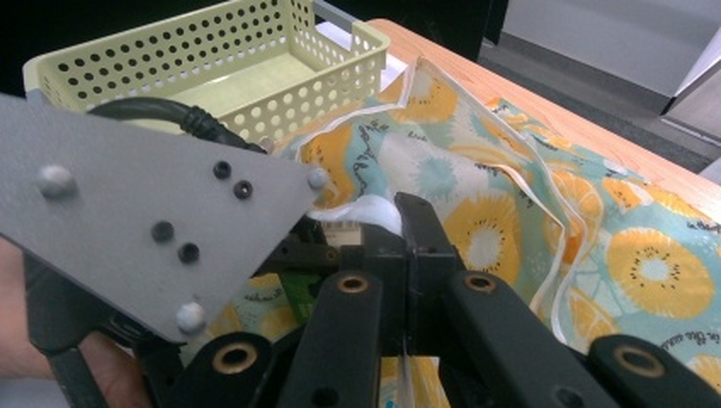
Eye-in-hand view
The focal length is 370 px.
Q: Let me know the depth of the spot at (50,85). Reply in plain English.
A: Looks like 35.4 centimetres.
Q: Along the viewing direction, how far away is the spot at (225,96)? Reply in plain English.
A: 44.1 centimetres or so.
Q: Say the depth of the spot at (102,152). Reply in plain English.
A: Estimated at 8.5 centimetres.
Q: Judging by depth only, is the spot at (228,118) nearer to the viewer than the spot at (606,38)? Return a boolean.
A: True
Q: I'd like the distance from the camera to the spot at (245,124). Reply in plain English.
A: It's roughly 30.6 centimetres from the lens.
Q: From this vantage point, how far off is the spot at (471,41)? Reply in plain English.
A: It's roughly 147.4 centimetres from the lens.
